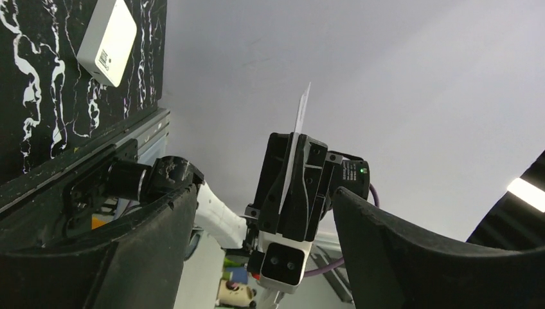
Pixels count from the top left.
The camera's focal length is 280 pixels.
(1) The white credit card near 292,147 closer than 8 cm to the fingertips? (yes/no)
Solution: No
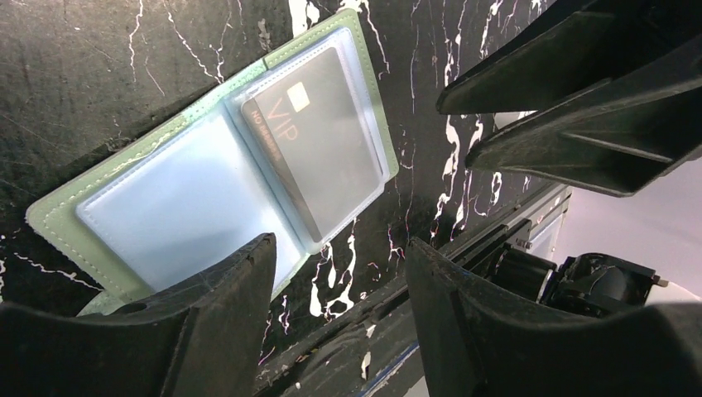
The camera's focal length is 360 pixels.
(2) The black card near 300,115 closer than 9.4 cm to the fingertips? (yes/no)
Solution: Yes
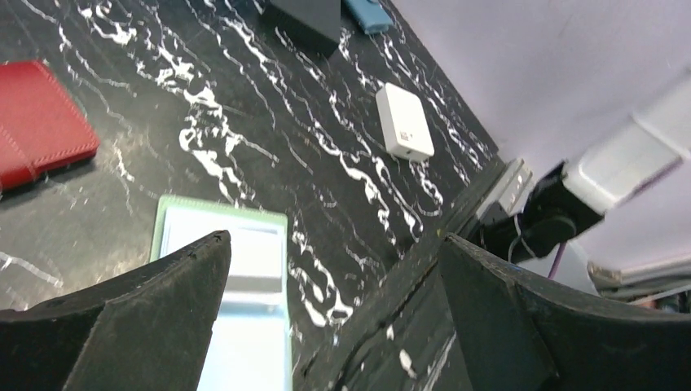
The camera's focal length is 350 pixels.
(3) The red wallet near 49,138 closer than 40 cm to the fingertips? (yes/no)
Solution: Yes
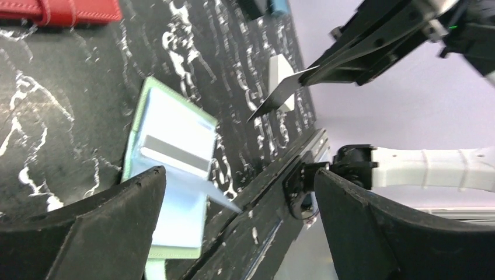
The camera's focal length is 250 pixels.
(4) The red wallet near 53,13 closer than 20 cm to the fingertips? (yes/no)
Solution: Yes
